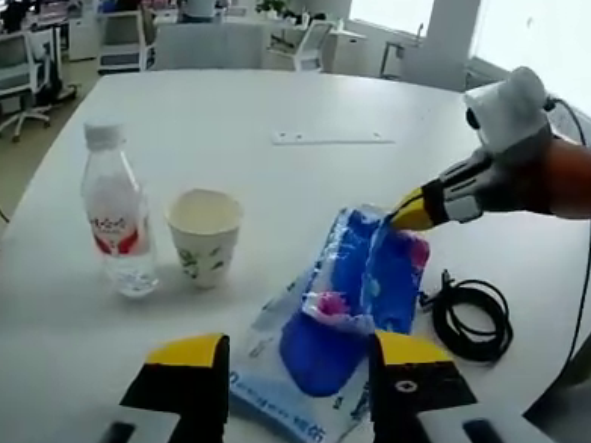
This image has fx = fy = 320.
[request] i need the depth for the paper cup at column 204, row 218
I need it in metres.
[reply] 0.302 metres
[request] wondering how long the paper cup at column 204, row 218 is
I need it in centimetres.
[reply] 8.7 centimetres
